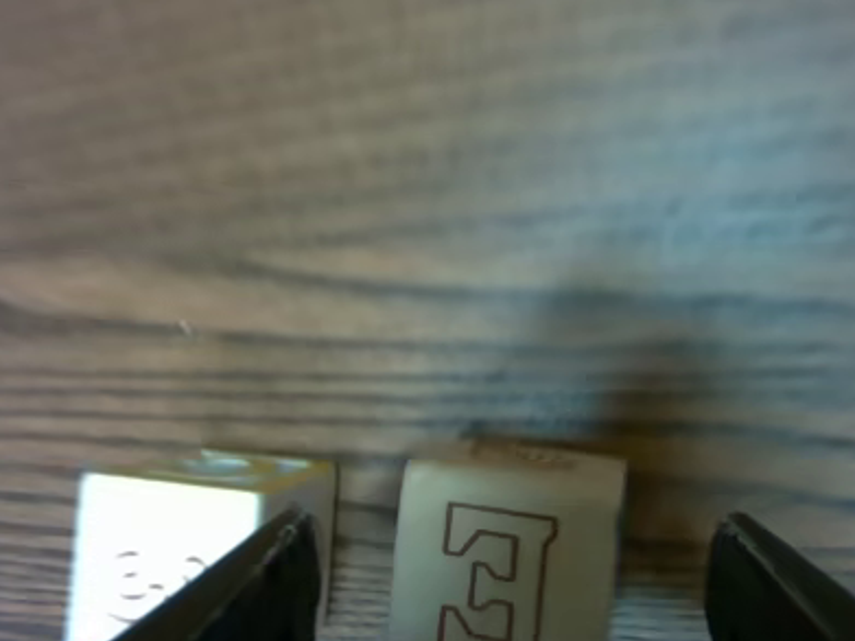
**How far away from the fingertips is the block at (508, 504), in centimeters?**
0.6

